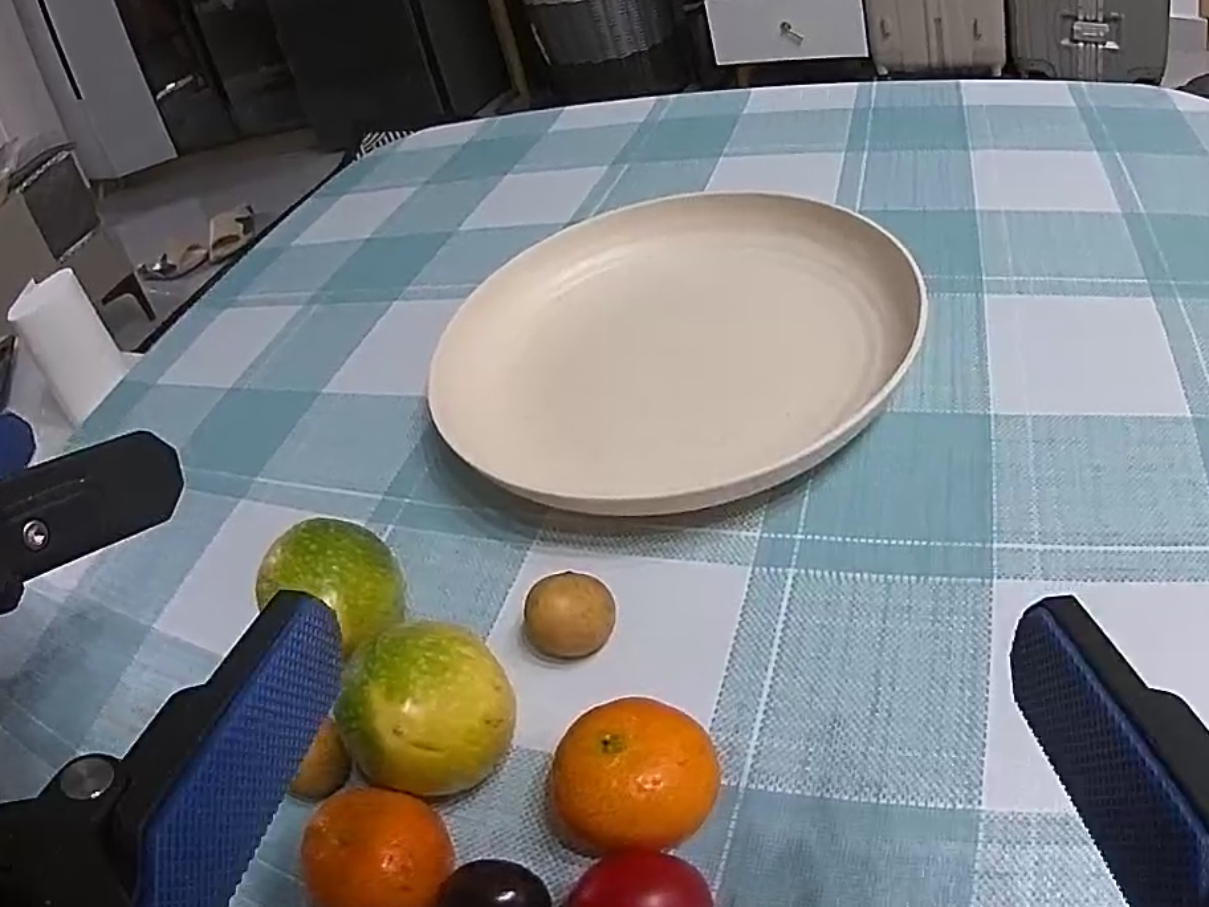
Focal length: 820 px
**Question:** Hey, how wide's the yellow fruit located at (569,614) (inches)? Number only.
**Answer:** 1.0

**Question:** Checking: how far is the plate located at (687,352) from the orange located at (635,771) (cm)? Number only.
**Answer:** 19.2

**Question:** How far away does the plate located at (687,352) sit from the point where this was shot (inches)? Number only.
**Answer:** 13.1

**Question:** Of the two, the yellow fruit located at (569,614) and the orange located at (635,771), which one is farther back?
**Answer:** yellow fruit

